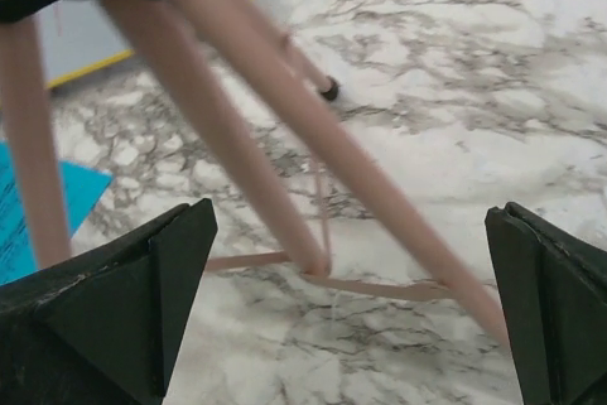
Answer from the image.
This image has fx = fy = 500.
- the tripod leg @ x=14, y=46 approach depth from fingertips: 1.1 in
- the tripod leg @ x=14, y=46 left/right of gripper: left
